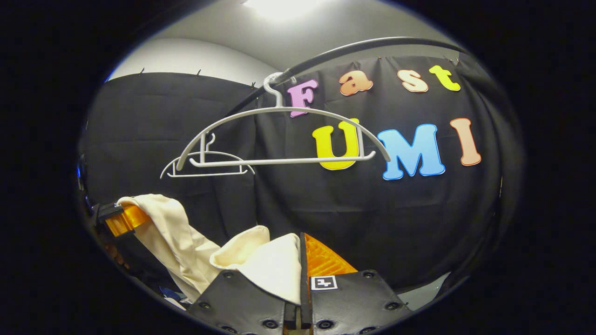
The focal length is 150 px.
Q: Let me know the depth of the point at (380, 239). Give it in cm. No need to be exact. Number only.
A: 66
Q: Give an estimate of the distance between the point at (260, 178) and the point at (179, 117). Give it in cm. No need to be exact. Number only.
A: 79
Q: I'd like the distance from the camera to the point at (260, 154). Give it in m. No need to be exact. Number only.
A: 1.14
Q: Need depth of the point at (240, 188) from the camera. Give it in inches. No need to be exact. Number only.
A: 40
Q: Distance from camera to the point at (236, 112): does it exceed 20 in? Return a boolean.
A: false
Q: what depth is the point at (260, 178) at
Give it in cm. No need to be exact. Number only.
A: 110
